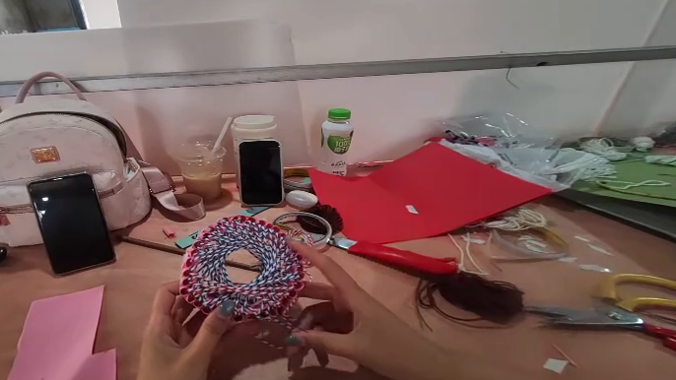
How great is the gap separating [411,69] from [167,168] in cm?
56.8

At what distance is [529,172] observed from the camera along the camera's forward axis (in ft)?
2.321

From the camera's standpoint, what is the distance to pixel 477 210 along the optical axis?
2.032ft

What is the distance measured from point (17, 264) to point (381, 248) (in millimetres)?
502

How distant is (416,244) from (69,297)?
0.471 metres

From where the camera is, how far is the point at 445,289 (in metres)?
0.458

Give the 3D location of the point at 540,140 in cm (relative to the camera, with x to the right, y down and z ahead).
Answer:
(35.9, -13.6, 75.0)

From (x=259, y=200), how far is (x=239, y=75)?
1.295 ft

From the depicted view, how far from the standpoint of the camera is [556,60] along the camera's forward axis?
0.790m

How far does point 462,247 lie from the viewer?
55.3cm

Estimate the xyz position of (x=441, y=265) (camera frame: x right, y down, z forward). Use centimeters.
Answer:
(11.1, 11.4, 47.3)

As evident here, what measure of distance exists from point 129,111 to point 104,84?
99mm

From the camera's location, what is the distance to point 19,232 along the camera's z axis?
1.036 ft

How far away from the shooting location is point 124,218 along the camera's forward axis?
41.7 centimetres

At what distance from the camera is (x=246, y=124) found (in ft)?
1.694

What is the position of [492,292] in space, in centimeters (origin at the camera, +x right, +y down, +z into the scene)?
(15.2, 14.1, 45.7)

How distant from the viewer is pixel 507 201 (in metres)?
0.637
